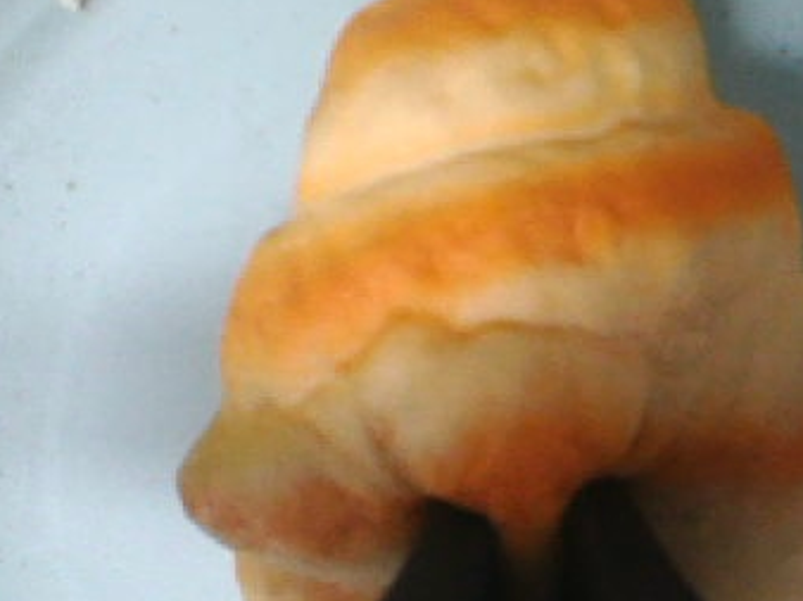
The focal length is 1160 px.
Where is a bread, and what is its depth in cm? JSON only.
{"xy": [533, 283], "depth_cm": 11.2}
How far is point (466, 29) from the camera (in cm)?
12.1
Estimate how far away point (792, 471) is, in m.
0.12
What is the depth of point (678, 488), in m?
0.11
